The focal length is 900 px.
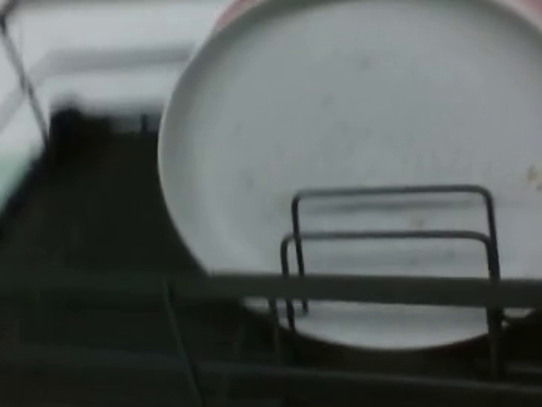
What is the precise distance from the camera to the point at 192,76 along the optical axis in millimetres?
408

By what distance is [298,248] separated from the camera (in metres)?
0.430

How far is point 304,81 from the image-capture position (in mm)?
403

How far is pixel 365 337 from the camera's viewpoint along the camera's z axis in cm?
42.9

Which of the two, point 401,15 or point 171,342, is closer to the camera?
point 401,15

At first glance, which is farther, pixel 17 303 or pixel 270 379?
pixel 17 303

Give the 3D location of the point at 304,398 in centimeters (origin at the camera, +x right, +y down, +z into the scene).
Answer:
(1.5, 8.9, 41.0)

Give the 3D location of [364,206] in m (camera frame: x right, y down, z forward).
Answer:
(0.042, 0.002, 0.419)

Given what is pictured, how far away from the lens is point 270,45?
398mm

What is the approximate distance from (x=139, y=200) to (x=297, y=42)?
0.216m

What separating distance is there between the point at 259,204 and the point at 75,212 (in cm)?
18.9

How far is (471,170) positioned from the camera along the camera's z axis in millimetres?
395

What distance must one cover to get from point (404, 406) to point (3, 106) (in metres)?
0.418

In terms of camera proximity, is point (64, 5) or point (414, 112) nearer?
point (414, 112)

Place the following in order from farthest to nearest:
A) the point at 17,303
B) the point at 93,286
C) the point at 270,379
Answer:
the point at 17,303
the point at 270,379
the point at 93,286

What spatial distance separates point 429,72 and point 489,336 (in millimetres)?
116

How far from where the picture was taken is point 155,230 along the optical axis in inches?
21.56

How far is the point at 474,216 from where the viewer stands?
15.96 inches

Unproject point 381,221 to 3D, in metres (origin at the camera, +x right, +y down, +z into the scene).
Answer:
(0.050, 0.008, 0.420)

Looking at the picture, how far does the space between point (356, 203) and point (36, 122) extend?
340 mm

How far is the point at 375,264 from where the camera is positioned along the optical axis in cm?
43.1

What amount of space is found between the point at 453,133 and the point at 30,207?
31.2 cm

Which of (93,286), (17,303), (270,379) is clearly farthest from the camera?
(17,303)
